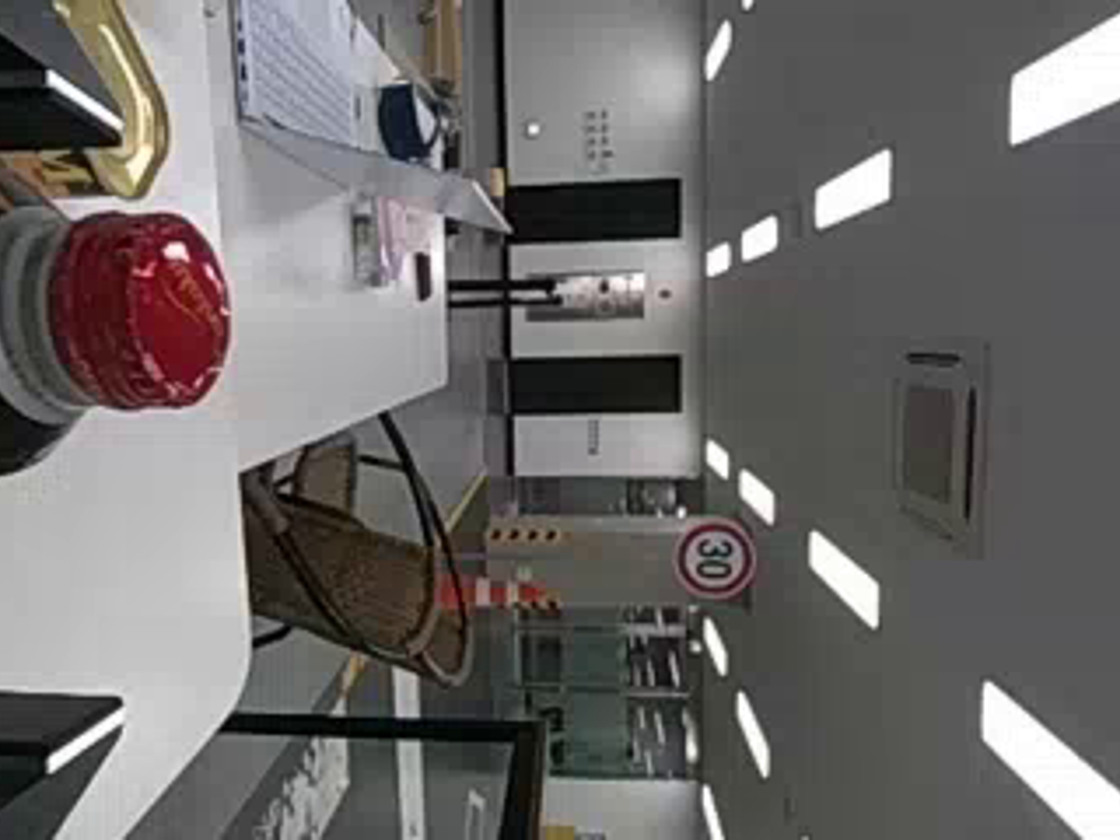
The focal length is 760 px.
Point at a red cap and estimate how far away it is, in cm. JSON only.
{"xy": [138, 292], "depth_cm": 13.4}
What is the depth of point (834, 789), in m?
4.841
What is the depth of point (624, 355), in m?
9.461
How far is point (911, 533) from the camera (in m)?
3.818
